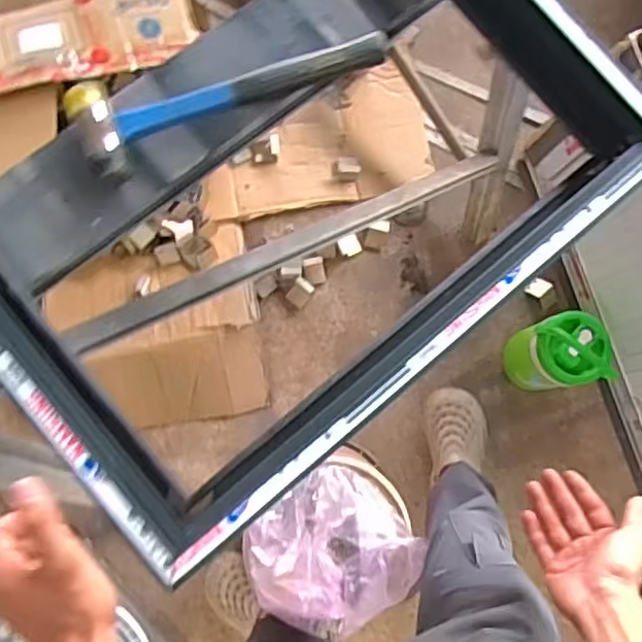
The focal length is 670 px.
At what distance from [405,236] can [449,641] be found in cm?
95.6

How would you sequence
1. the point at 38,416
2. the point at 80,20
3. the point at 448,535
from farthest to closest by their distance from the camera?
the point at 80,20
the point at 448,535
the point at 38,416

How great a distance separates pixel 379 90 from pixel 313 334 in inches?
22.16

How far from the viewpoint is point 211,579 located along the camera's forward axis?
4.279 ft

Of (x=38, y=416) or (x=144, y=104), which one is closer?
(x=38, y=416)

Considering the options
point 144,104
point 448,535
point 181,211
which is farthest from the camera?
point 181,211

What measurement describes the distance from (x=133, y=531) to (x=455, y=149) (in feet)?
3.394

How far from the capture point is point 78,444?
0.533 meters

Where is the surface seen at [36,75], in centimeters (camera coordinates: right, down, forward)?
(-48.8, -42.1, 116.8)

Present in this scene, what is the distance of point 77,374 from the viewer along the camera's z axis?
58.9 centimetres

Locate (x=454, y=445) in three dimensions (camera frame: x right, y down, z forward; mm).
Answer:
(259, 241, 1281)

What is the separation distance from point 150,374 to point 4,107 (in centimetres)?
54.5

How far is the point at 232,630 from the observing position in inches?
52.51

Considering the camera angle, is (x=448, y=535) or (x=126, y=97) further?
(x=448, y=535)

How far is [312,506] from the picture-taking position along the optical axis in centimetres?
102.5

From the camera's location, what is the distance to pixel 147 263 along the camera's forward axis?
1.402 metres

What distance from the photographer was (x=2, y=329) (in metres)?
0.552

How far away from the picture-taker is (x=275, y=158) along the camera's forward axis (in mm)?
1428

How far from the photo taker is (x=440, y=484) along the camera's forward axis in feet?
3.789

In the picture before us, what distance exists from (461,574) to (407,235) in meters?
0.831

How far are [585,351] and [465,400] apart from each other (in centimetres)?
25.3

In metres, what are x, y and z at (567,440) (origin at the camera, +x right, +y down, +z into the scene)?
(0.528, 0.256, 1.413)
